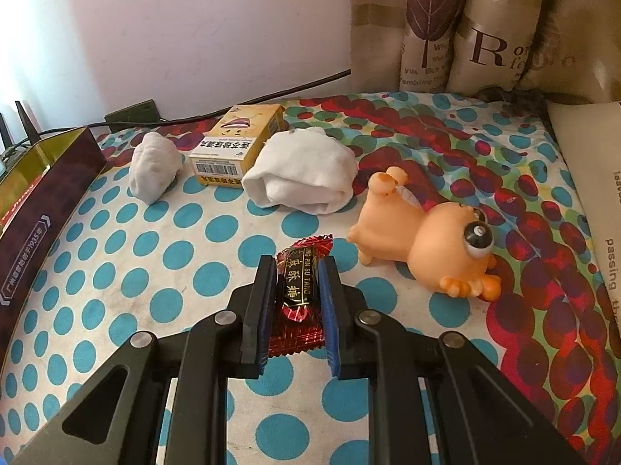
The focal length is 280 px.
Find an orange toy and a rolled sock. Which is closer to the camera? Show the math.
Orange toy: pixel (428, 242), depth ≈ 11.1 cm
Rolled sock: pixel (301, 171), depth ≈ 16.3 cm
Compare the depths: 11.1 < 16.3
Closer: orange toy
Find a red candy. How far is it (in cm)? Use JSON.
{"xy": [297, 293], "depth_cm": 10.5}
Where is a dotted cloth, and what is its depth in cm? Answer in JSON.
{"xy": [189, 258], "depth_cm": 17.0}
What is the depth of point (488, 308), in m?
0.114
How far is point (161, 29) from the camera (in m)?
0.261
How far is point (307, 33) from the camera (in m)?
0.267
